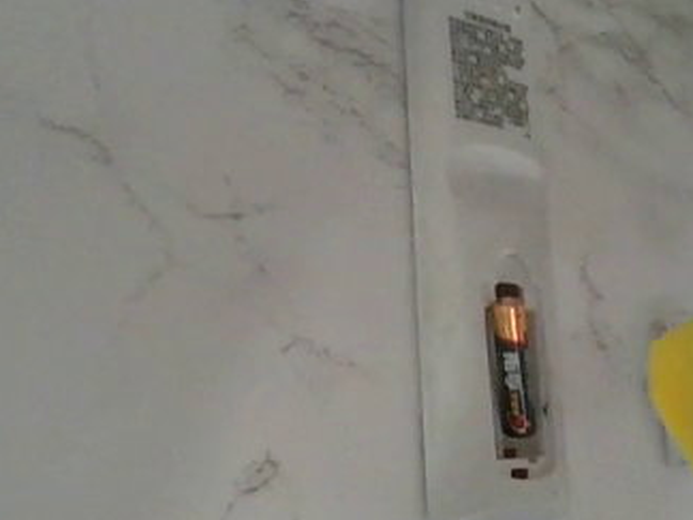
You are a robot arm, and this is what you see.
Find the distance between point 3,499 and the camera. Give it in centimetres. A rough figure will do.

It's roughly 19 centimetres from the lens.

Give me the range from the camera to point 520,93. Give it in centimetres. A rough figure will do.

That's 28 centimetres.

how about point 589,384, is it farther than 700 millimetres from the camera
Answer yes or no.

no

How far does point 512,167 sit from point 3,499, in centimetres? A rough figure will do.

Roughly 18 centimetres in a straight line.

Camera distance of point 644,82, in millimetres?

Roughly 352 millimetres from the viewpoint.

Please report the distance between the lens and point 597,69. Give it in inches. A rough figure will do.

Somewhere near 13 inches.

